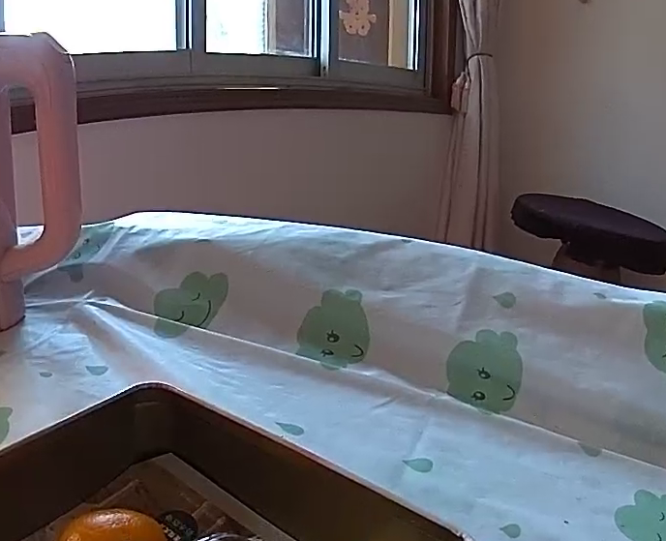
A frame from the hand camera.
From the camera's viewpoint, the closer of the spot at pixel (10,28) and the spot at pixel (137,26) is the spot at pixel (10,28).
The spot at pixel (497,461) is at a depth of 10.6 inches.
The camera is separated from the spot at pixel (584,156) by 89.0 inches.
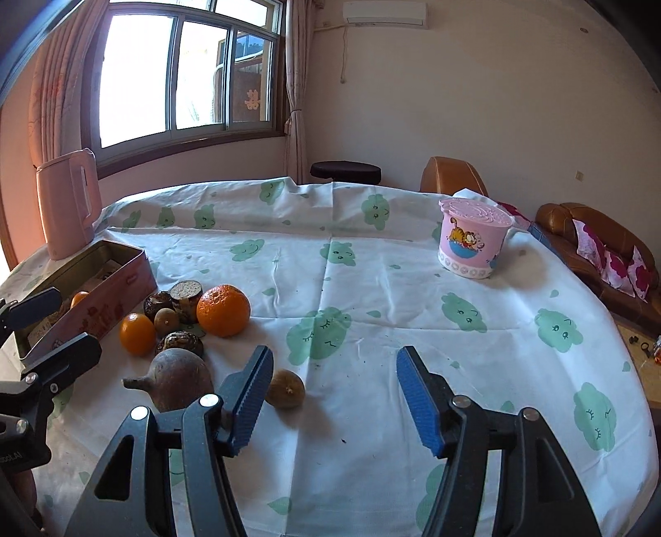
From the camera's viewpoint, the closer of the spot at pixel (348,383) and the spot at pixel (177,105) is the spot at pixel (348,383).
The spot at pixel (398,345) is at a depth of 8.0 inches.
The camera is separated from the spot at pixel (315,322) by 8.4 inches.
